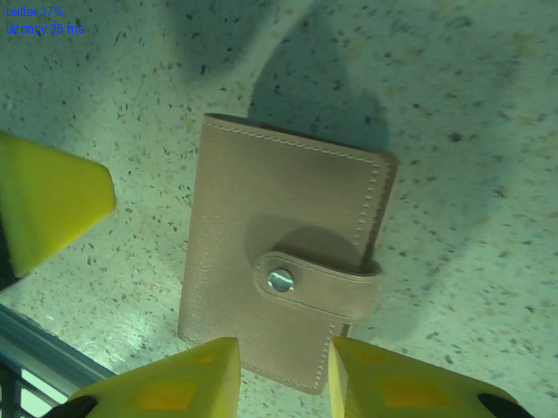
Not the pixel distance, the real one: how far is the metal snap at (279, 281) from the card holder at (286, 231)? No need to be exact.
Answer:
Roughly 0.02 m.
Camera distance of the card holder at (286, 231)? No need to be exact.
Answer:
Roughly 0.14 m.
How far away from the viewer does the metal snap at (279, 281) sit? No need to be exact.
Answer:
Roughly 0.14 m.
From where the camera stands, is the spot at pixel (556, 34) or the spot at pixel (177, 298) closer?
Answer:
The spot at pixel (556, 34).
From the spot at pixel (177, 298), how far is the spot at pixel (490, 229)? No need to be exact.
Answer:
Roughly 0.15 m.
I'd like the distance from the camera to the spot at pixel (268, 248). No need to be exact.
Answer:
Roughly 0.14 m.
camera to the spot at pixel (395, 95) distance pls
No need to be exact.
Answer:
Roughly 0.14 m.
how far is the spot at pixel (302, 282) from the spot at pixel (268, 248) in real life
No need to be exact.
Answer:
Roughly 0.02 m.
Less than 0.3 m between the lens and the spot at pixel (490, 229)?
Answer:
Yes.
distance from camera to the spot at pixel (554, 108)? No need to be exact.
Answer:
Roughly 0.12 m.
